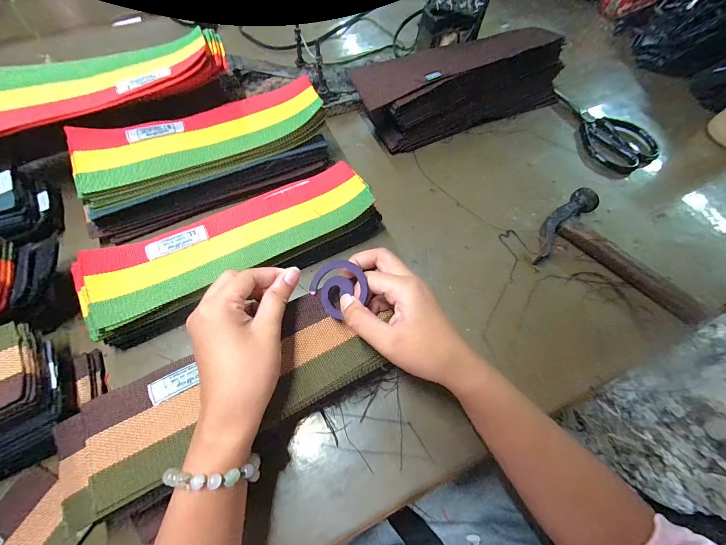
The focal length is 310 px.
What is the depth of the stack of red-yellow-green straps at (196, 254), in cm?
34.4
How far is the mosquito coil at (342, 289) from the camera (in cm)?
26.5
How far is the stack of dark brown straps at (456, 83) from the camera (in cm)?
43.8
